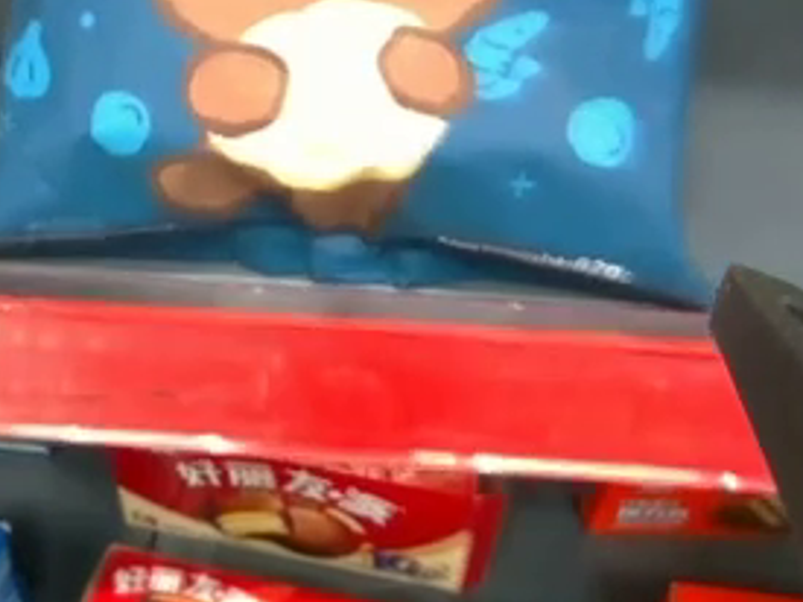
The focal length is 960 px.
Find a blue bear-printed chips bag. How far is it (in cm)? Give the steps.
Location: (346, 65)
Opposite edges: (10, 36), (690, 46)
Span in pixels = √((690 - 10)² + (46 - 36)²) = 680 px
Physical span ≈ 16.8 cm
Distance from the camera = focal length × physical span / span in pixels = 960 × 16.8 / 680 = 23.7 cm
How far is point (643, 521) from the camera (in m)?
0.67
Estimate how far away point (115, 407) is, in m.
0.27
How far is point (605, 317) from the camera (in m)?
0.25
